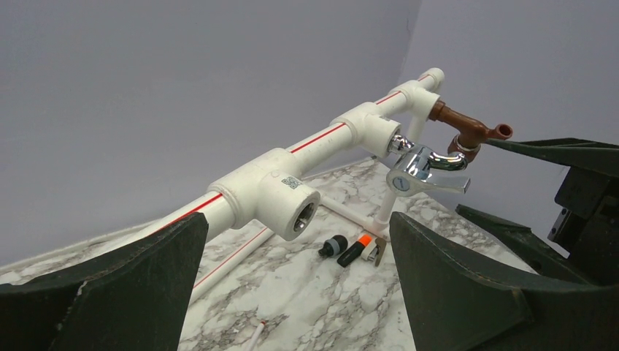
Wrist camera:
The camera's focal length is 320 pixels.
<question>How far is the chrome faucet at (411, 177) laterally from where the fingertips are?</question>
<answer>right 0.094 m</answer>
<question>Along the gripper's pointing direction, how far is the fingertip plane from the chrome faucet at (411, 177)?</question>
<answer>0.095 m</answer>
